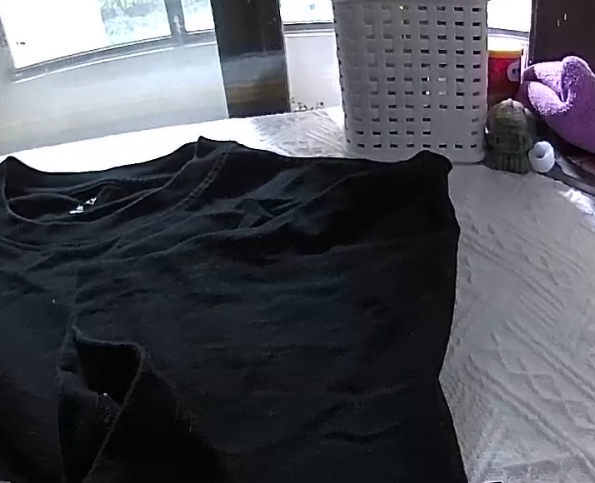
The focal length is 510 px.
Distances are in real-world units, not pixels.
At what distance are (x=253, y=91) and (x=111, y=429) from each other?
0.428m

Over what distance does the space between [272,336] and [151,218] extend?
0.131 m

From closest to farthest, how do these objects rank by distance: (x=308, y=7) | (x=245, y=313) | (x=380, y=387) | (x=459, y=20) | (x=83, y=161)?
(x=380, y=387), (x=245, y=313), (x=459, y=20), (x=83, y=161), (x=308, y=7)

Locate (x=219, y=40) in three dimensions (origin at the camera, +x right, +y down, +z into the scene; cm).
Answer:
(-7.3, -20.6, 48.7)

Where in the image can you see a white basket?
(412, 79)

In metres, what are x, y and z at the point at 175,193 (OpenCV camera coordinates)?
(-0.075, -0.031, 0.313)

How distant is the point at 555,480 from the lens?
0.479 feet

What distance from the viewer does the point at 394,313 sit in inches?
7.86

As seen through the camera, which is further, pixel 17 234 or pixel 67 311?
pixel 17 234

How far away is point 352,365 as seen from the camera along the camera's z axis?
18.7 centimetres

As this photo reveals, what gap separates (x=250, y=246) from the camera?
0.827 ft

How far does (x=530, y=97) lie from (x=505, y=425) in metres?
0.263

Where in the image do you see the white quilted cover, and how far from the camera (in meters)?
[571, 354], 0.193 meters

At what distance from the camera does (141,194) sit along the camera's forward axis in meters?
0.318

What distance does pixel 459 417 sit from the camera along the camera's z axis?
172 millimetres

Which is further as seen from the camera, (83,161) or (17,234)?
(83,161)

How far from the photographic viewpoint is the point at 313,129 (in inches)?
15.83

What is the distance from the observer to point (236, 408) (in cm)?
17.9

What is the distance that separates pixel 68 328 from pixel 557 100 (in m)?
0.324

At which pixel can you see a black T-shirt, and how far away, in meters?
(221,304), 0.228 meters
